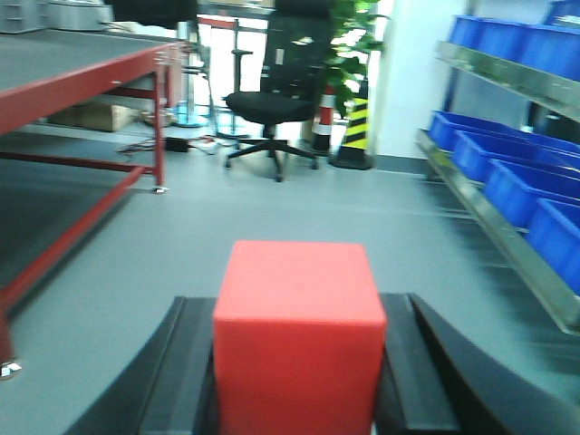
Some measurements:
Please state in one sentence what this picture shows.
The picture shows a red block-shaped object at a dark gripper, with an indoor workspace in the background.
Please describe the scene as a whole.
The scene is an indoor workspace with a smooth grey floor and a red block-shaped object in the foreground at a dark gripper. A table with a red frame stands on the left, and a row of blue bins lines the right side. At the back are a black office chair, a green plant, and striped cones near a bright window.
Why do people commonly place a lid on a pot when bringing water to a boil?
A lid traps heat, which helps the water boil sooner.
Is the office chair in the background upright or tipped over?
It is upright.
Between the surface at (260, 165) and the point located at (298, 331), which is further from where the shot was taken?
The surface at (260, 165).
